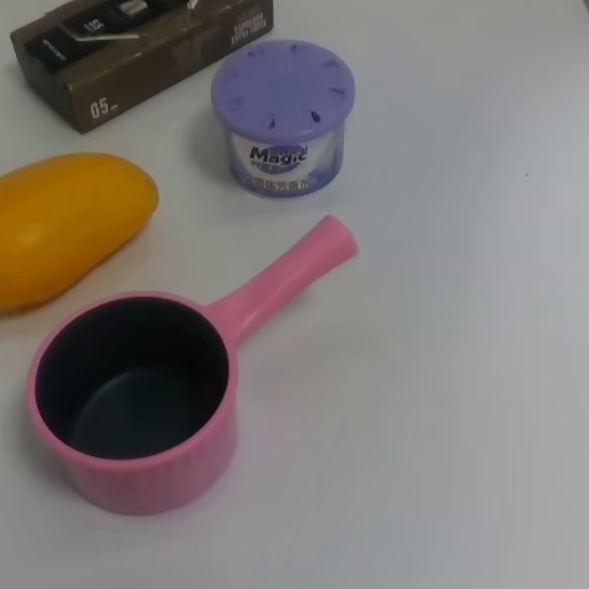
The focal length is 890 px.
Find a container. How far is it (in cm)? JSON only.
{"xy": [284, 117], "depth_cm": 45.5}
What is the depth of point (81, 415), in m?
0.409
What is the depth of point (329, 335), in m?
0.440
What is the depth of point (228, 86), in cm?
46.9
